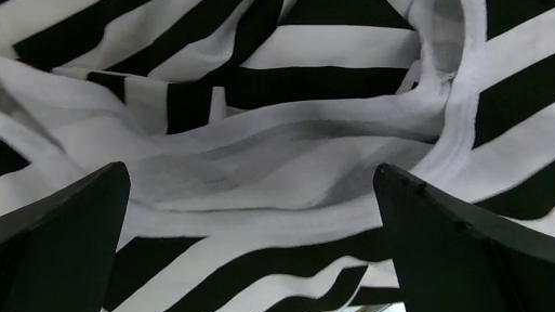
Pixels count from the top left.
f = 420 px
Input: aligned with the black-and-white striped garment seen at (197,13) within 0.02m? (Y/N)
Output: N.
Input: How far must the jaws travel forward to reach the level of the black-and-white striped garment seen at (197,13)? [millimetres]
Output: Around 72mm.
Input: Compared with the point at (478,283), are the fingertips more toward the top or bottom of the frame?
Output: Top.
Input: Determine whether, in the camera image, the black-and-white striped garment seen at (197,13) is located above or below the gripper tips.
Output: Above.
